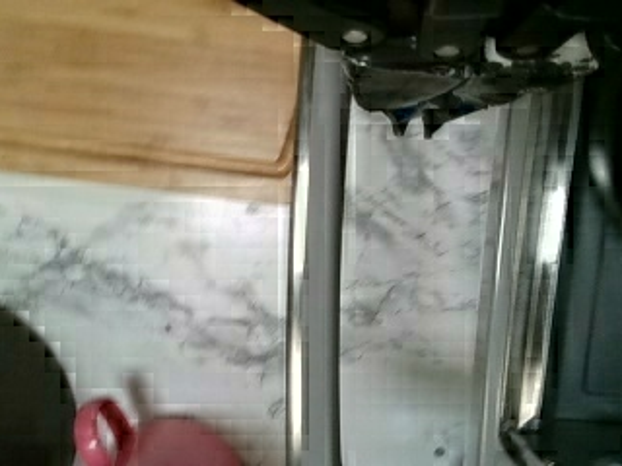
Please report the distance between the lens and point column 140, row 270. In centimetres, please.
Its depth is about 36.6 cm.
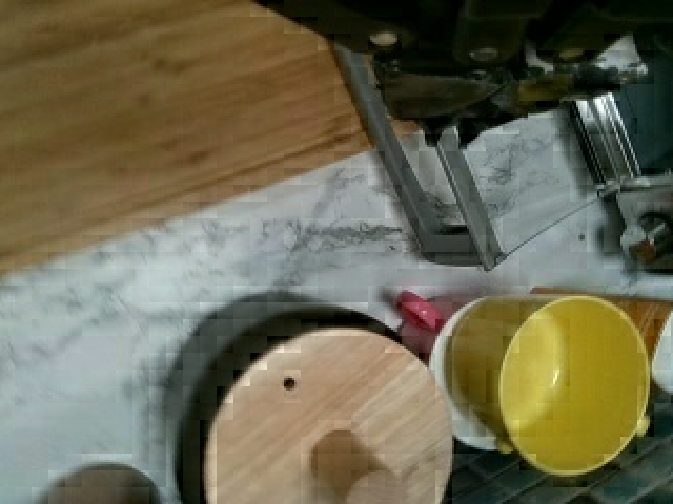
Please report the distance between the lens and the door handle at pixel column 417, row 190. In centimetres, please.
Its depth is about 50.5 cm.
